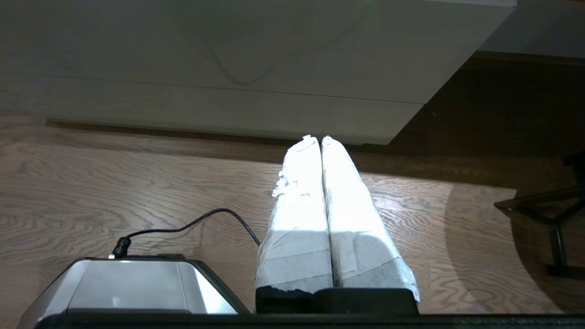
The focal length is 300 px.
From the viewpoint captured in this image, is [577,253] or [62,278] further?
[577,253]

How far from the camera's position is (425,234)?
84.0 centimetres

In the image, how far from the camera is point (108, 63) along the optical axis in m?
0.535

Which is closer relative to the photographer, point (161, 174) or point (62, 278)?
point (62, 278)

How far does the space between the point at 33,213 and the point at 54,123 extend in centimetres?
29.5

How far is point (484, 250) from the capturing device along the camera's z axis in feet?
2.710

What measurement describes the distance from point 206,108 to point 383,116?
41.0 centimetres

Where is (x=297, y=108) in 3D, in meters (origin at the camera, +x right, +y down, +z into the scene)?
(0.012, -0.127, 0.651)

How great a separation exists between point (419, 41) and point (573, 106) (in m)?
0.914

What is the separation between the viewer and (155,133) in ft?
3.087

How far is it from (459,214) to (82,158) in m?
1.175

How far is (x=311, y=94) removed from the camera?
581 millimetres

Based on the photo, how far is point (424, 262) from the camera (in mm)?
819

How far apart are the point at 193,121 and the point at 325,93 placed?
38.9 centimetres

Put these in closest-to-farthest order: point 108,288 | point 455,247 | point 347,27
point 347,27 → point 108,288 → point 455,247

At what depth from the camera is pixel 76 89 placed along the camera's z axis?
2.141 ft

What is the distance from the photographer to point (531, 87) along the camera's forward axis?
0.961m

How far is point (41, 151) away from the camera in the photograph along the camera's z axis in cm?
93.2

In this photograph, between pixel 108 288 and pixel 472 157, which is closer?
pixel 108 288

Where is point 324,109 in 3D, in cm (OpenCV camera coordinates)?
(7.2, -12.5, 64.5)

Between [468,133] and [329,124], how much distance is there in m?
0.512

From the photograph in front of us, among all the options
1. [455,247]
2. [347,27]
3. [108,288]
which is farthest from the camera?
[455,247]

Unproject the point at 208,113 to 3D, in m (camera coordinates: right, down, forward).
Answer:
(-0.205, -0.130, 0.716)
